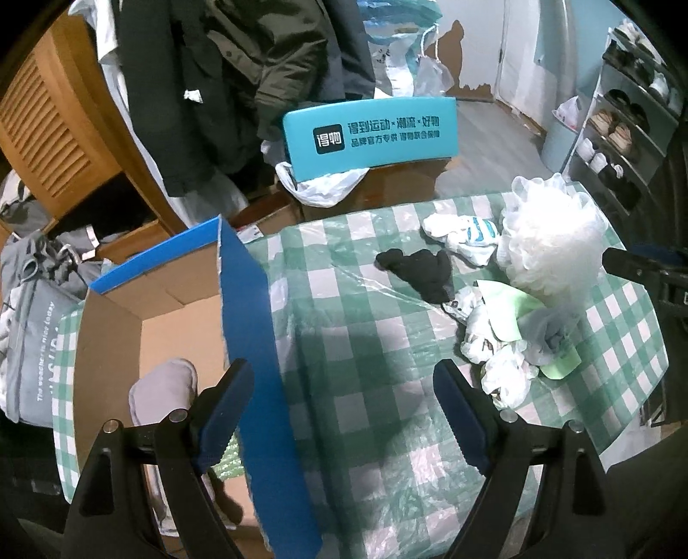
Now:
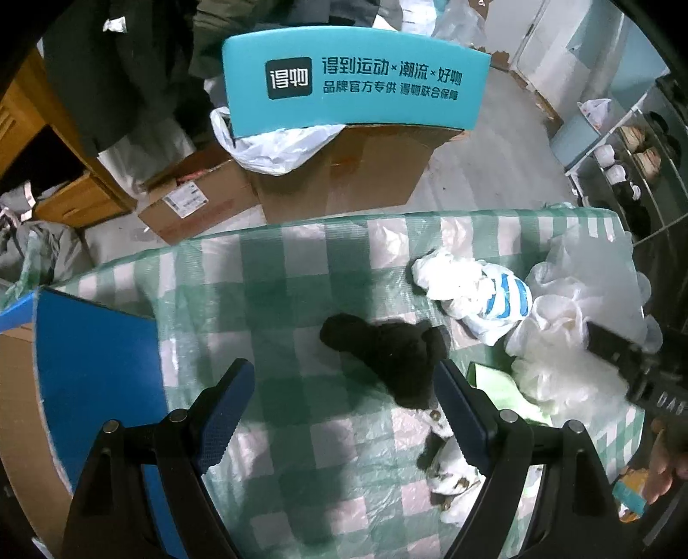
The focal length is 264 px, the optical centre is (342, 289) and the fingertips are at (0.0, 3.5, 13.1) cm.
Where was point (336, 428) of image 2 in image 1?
[392, 322]
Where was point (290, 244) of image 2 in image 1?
[352, 222]
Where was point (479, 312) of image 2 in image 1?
[465, 241]
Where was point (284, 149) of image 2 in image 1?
[331, 187]
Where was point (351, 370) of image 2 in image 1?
[398, 287]
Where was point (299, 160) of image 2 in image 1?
[342, 195]
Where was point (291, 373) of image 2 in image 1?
[360, 291]
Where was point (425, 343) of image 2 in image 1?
[436, 260]
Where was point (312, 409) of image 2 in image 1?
[375, 310]
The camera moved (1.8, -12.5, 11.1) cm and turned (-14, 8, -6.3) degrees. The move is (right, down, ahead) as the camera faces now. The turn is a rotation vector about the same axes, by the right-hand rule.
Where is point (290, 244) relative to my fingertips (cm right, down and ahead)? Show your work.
Same point in image 1: (352, 222)
Lens distortion: small
Without the rotation = (352, 222) rotated by (14, -8, 6.3) degrees = (326, 147)
Parallax in y = 147 - 244 = -97 px
Pixels from centre = 147 - 289 = -142 px
Depth = (focal length * move down - pixels from centre * move ahead) / parallax = (264 * (-12.5) - (-142) * 11.1) / (-97) = (-3300 - (-1576.2)) / (-97) = -1723.8 / (-97) = 17.8 cm
Right of the camera = (x - centre x) * depth / focal length = (290 - 342) * 17.8 / 264 = -3.5 cm
Down from the camera = (y - centre y) * depth / focal length = (244 - 289) * 17.8 / 264 = -3.0 cm
From the fingertips = (right, down, depth) - fingertips = (-3.5, -3.0, 17.8) - (0.0, 3.5, 13.1) = (-3.5, -6.5, 4.7) cm
If I closed now, would that point be between the fingertips? no
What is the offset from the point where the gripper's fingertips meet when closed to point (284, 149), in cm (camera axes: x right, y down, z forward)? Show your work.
Same point in image 1: (331, 187)
Lens distortion: too large to triangulate
Depth ~ 28.4 cm
Right of the camera ~ -7.2 cm
Down from the camera ~ -17.1 cm
From the fingertips = (right, down, depth) - fingertips = (-7.2, -17.1, 28.4) - (0.0, 3.5, 13.1) = (-7.2, -20.6, 15.3) cm
If I closed now, would that point be between the fingertips? no
